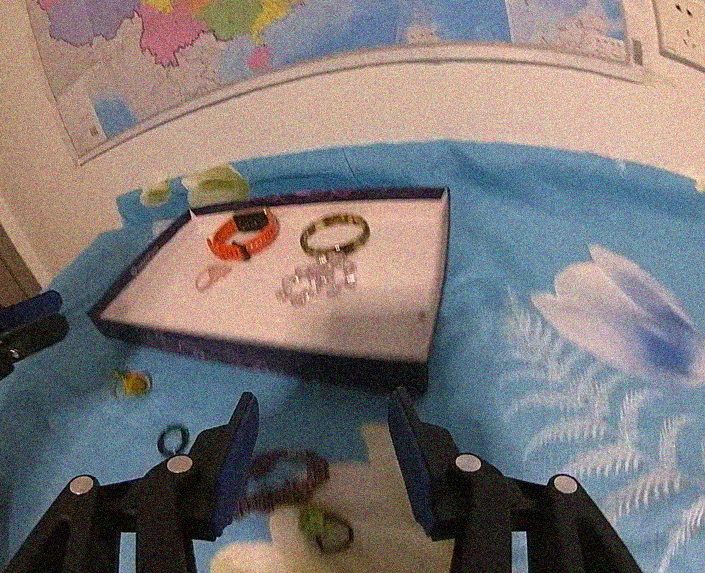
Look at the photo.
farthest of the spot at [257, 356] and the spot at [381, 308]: the spot at [381, 308]
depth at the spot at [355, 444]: 15.6 centimeters
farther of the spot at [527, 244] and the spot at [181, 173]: the spot at [181, 173]
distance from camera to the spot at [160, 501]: 5.3 centimeters
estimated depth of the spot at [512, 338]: 18.6 centimeters
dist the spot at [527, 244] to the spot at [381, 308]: 13.4 centimeters
